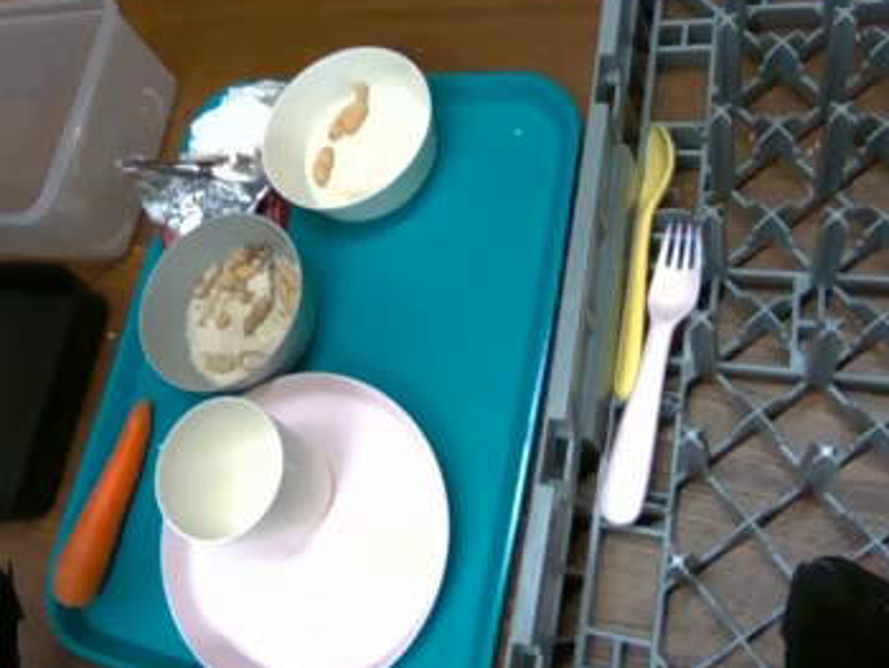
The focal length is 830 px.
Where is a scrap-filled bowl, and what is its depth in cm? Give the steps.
Position in the image: (229, 303)
Opposite edges: (141, 334), (303, 276)
Size in pixels = √((303 − 141)² + (334 − 276)²) = 172 px
True size ≈ 11.3 cm
Distance = focal length × true size / size in pixels = 830 × 11.3 / 172 = 54.5 cm
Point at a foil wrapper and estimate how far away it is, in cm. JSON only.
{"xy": [189, 194], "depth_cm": 56.9}
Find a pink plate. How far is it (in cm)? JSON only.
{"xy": [300, 615], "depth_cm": 47.6}
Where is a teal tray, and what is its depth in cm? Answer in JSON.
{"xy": [438, 275], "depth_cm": 52.1}
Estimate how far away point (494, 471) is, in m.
0.466
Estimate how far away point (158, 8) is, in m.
0.719
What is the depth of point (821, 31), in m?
0.462
